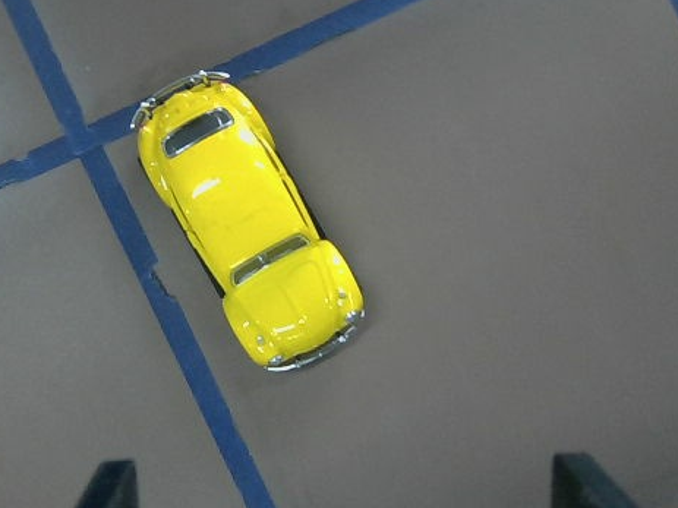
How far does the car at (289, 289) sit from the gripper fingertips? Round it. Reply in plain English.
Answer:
Measured from the fingertips, the car is 3 inches away.
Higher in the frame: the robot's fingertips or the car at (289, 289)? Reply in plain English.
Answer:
In the frame, the car at (289, 289) appears higher than the robot's fingertips.
